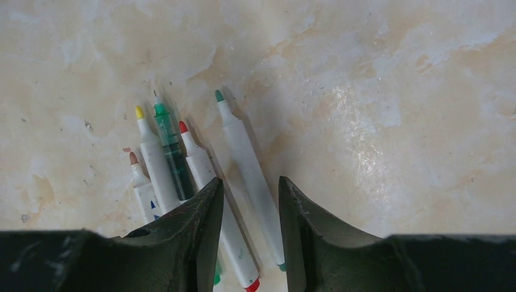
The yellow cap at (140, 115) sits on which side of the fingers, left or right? left
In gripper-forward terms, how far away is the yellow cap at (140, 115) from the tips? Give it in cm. 3.5 centimetres
